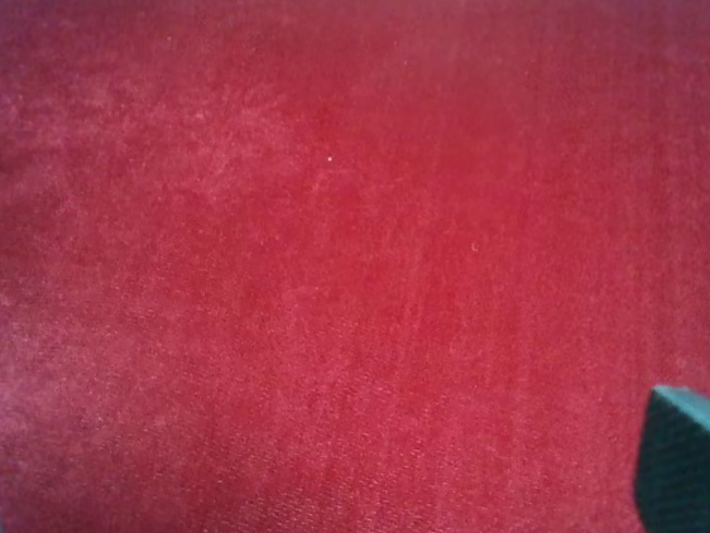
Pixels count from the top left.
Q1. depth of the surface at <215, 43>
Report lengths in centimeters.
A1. around 55.3 cm

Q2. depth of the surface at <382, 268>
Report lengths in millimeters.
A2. around 438 mm

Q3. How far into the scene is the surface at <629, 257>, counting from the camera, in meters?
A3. around 0.436 m

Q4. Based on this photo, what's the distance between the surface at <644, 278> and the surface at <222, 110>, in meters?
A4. around 0.283 m

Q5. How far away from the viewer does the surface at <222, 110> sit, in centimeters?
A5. around 51.5 cm

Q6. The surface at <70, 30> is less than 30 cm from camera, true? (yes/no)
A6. no

